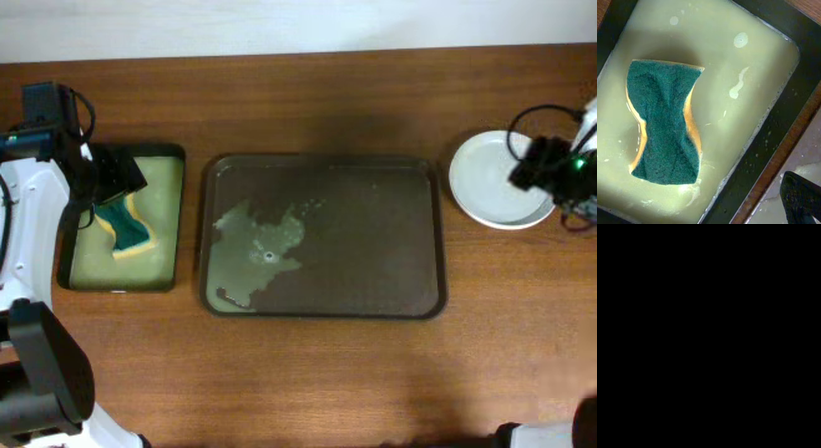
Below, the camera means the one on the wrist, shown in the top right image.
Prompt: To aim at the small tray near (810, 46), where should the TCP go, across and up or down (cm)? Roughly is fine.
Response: Move 13 cm to the right and 4 cm up to align with the small tray near (810, 46).

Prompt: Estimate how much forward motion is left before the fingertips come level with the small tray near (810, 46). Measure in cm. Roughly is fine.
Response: It's 14 cm.

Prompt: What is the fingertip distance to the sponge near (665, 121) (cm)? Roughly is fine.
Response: approx 9 cm

